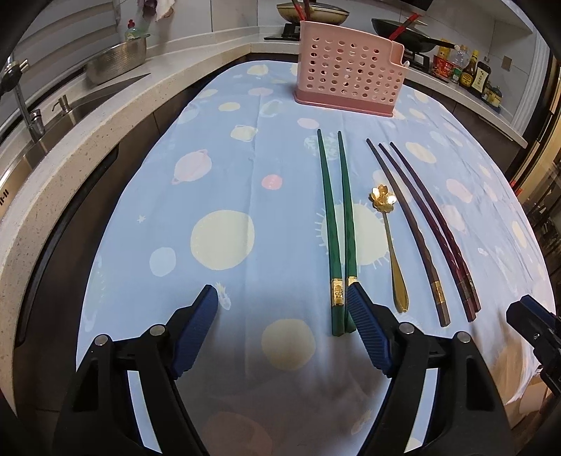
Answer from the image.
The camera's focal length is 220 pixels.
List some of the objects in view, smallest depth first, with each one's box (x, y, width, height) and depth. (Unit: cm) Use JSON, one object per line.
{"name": "green chopstick", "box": [317, 129, 28, 207], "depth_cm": 13.4}
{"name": "green chopstick", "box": [338, 131, 20, 202], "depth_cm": 14.9}
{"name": "brown wooden chopstick", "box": [390, 142, 91, 170], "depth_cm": 16.2}
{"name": "gold flower spoon", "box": [370, 185, 39, 128], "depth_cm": 18.5}
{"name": "pink plastic basket", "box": [295, 21, 113, 96], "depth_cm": 25.5}

